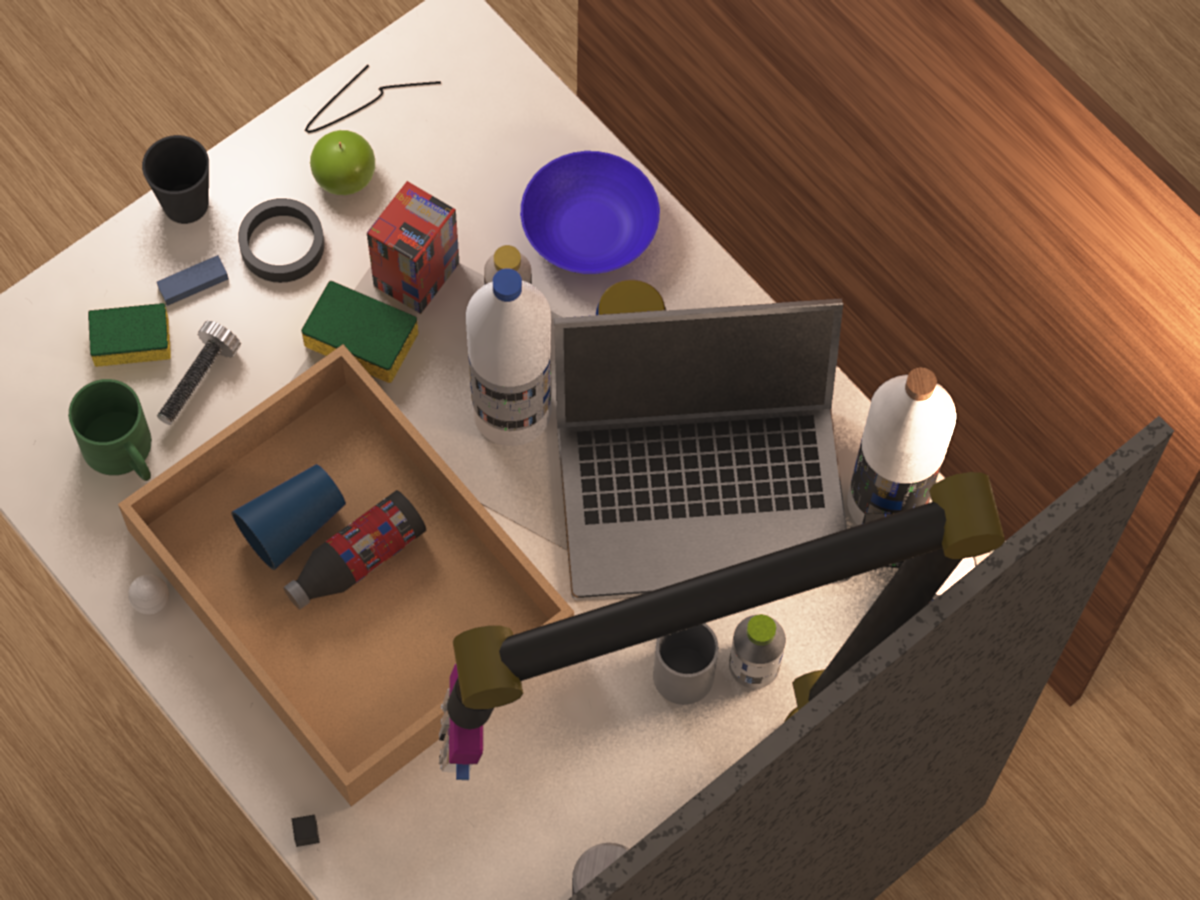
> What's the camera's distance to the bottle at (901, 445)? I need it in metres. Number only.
2.77
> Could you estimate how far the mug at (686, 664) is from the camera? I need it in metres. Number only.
2.92
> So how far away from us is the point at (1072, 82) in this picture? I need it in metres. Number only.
2.68
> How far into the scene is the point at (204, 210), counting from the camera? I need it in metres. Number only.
3.13
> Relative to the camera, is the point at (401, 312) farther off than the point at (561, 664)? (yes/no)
yes
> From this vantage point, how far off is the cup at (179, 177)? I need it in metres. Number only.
3.13
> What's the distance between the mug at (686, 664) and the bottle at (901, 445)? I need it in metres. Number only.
0.35
